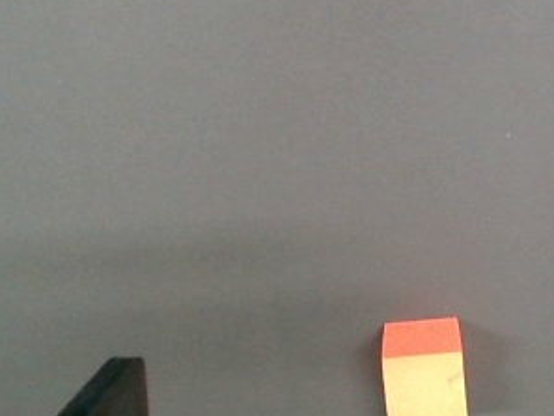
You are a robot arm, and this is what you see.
Query: How far into the scene is the spot at pixel x=204, y=293, counting from the camera? No need to be exact. Say it as you would aloud.
Result: twenty-four inches
Query: Report the depth value at the spot at pixel x=219, y=137. No need to be exact. Say it as you would aloud.
Result: twenty-three inches
Query: What's the z-distance of the spot at pixel x=277, y=411 from the camera? No need to be exact. Say it as you would aloud.
Result: twenty-five inches
Query: Find the distance between the spot at pixel x=267, y=206 and the camera. No need to be exact. Say it as you would aloud.
Result: twenty-three inches
